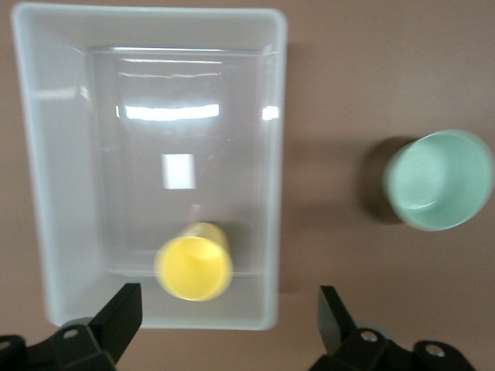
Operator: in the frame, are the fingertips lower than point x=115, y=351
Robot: no
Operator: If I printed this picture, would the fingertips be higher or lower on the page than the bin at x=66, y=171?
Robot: lower
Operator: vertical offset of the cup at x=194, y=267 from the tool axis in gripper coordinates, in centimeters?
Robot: 5.3 cm down
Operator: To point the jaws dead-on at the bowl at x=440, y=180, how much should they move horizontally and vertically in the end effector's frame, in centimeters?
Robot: 26.6 cm to the right, then 5.3 cm up
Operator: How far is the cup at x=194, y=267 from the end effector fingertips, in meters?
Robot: 0.216 m
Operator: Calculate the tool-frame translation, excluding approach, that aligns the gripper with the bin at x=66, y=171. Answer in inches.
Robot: 7.8 in to the left, then 2.6 in up
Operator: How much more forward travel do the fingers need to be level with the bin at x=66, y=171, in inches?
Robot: 7.0 in
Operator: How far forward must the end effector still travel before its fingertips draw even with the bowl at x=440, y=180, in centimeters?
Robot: 24.2 cm
